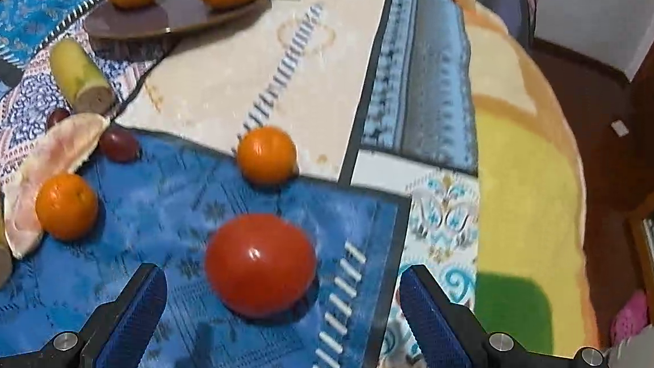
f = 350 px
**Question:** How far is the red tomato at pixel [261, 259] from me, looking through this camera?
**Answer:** Roughly 14.0 cm.

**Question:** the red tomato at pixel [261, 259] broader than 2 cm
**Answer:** Yep.

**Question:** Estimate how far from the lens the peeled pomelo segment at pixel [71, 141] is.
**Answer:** 20.0 cm, roughly.

